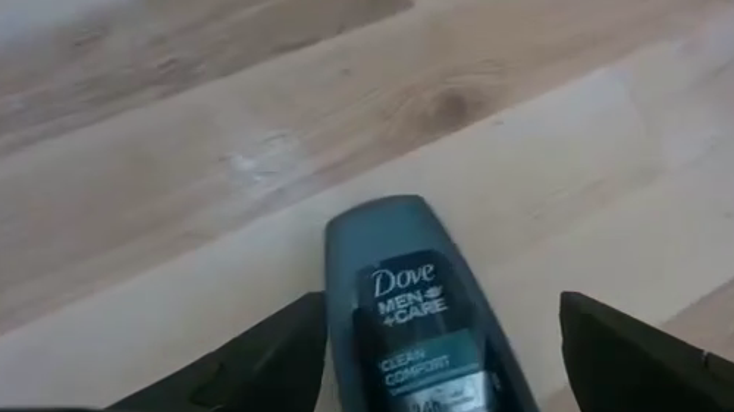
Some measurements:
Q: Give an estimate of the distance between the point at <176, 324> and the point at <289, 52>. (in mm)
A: The distance from the point at <176, 324> to the point at <289, 52> is 89 mm.
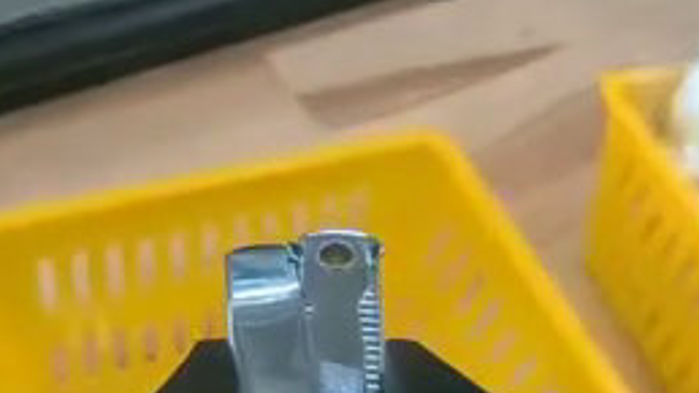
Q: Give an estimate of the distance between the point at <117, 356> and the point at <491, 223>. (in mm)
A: The distance from the point at <117, 356> to the point at <491, 223> is 91 mm.
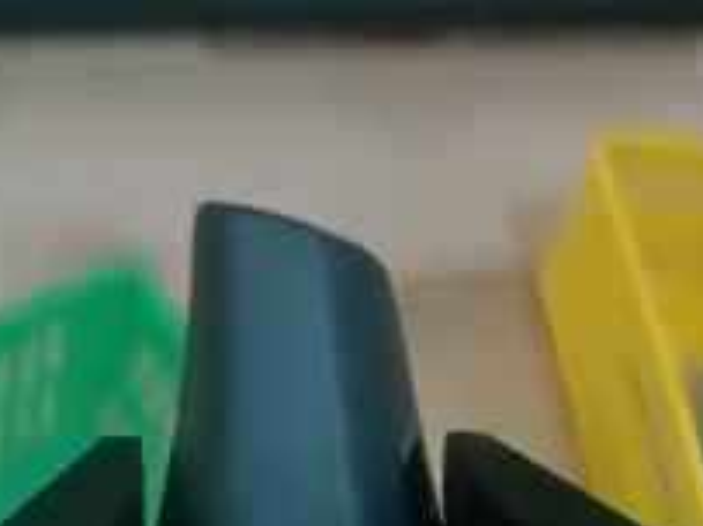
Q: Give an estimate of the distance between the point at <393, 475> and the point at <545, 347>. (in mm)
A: The distance from the point at <393, 475> to the point at <545, 347> is 265 mm.
